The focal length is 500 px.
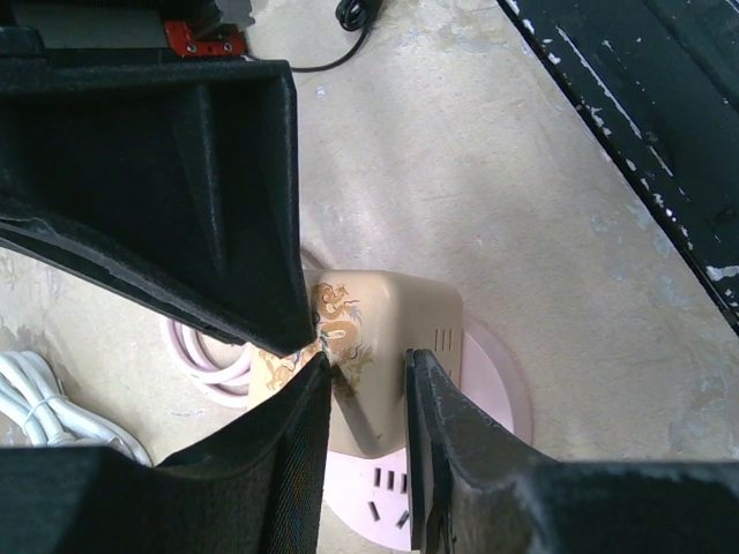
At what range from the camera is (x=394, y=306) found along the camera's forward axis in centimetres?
14.5

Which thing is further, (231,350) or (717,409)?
(231,350)

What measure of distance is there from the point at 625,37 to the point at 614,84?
19mm

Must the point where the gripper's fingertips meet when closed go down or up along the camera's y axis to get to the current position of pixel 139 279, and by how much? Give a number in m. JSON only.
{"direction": "up", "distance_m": 0.025}

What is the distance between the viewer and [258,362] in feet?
0.54

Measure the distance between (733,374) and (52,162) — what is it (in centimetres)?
21.1

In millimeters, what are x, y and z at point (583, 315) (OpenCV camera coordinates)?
(88, 16, 197)

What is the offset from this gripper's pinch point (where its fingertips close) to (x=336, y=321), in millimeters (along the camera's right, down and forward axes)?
(-12, -12, 2)

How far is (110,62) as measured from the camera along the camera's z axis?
0.10 metres

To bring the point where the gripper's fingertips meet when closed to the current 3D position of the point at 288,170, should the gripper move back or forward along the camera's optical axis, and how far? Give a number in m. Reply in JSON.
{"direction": "back", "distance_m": 0.019}

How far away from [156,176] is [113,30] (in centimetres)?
3.0

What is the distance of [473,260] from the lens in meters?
0.22

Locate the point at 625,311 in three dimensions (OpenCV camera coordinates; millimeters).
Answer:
(101, 14, 189)

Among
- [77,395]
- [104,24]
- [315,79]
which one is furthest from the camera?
[77,395]

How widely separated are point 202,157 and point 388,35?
0.590 feet

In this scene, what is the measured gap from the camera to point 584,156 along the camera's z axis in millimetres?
201

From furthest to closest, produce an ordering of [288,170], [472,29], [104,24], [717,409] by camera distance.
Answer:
[472,29] → [717,409] → [288,170] → [104,24]

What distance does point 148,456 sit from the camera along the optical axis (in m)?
0.32

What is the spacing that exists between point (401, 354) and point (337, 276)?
0.03 m

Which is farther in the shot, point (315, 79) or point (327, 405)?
point (315, 79)

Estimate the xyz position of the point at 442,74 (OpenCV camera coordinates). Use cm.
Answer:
(3.6, -9.7, 23.7)

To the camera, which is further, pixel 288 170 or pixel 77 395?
pixel 77 395

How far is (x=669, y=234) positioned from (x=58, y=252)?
0.673ft

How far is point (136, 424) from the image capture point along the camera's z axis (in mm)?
329

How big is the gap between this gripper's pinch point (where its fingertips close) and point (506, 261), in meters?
0.09

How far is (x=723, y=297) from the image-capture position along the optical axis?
6.71 inches

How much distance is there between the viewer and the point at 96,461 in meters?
0.04
